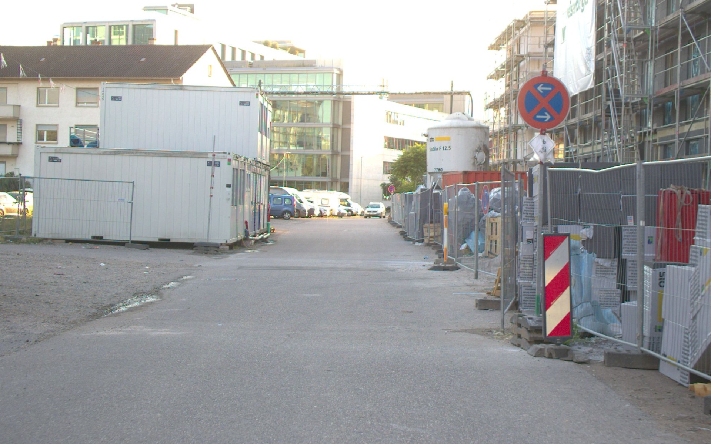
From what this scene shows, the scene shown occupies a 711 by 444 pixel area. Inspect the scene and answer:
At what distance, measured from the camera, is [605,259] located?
640 inches

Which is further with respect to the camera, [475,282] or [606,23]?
[606,23]

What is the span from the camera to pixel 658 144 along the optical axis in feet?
142

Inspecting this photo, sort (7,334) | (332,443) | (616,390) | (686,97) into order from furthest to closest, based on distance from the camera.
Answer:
1. (686,97)
2. (7,334)
3. (616,390)
4. (332,443)

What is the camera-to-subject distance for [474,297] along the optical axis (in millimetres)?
21051

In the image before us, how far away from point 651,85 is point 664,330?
26854mm

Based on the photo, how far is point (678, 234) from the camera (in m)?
15.4

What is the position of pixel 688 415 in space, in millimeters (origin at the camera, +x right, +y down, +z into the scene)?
(2544, 1495, 9627)

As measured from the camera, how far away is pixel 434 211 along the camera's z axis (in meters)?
49.5

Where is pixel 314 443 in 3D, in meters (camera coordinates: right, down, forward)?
(-0.25, 1.46, 8.26)

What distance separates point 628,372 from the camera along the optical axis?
39.8 feet

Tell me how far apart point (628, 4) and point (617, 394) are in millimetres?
31311

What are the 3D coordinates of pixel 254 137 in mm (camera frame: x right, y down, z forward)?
(-3784, -3074, 48670)

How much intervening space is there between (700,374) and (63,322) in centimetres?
848

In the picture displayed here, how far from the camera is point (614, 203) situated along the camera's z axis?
53.2 ft

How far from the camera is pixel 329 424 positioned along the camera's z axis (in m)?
8.94

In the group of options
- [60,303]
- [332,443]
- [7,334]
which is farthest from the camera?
[60,303]

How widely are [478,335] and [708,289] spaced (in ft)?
15.8

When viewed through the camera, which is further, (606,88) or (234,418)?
(606,88)

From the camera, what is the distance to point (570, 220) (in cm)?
1628

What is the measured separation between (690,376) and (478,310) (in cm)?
753

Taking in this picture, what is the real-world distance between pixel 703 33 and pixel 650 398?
27.9m

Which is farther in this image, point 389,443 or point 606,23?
point 606,23
